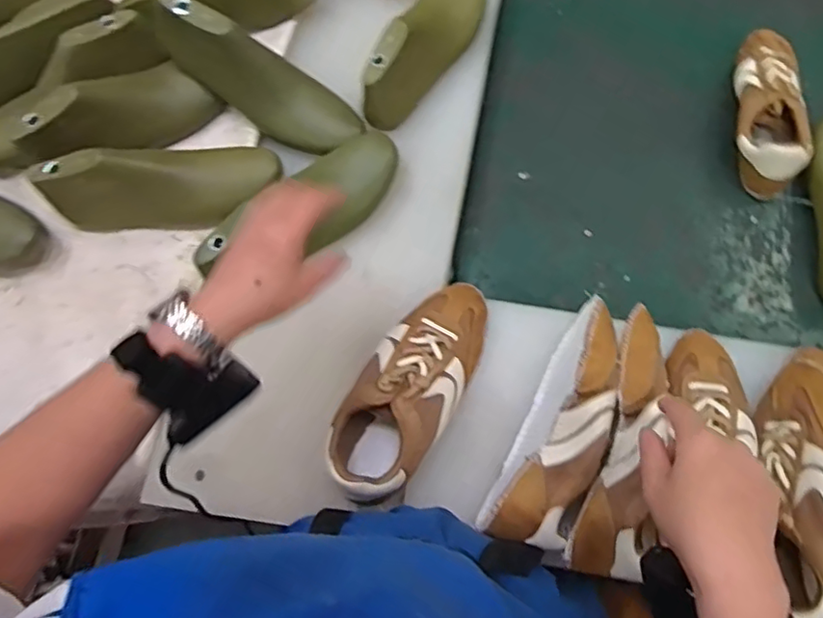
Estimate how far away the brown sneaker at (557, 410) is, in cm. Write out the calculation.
Edge pixels: (602, 300), (493, 536)
True span across the view ≈ 23.4 cm
Span in the image = √((602 - 493)² + (536 - 300)²) = 260 px
Focal length ≈ 600 px
Depth = focal length × true span / span in the image = 600 × 23.4 / 260 = 54.0 cm
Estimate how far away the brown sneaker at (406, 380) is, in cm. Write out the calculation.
Edge pixels: (475, 287), (345, 496)
True span across the view ≈ 23.3 cm
Span in the image = √((475 - 345)² + (496 - 287)²) = 246 px
Depth = focal length × true span / span in the image = 600 × 23.3 / 246 = 56.8 cm
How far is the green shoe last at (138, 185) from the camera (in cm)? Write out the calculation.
Edge pixels: (27, 178), (281, 175)
True span across the view ≈ 25.9 cm
Span in the image = √((281 - 27)² + (178 - 175)²) = 254 px
Depth = focal length × true span / span in the image = 600 × 25.9 / 254 = 61.2 cm
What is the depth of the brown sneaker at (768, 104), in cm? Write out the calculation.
Edge pixels: (759, 28), (777, 194)
True span across the view ≈ 20.1 cm
Span in the image = √((777 - 759)² + (194 - 28)²) = 167 px
Depth = focal length × true span / span in the image = 600 × 20.1 / 167 = 72.2 cm
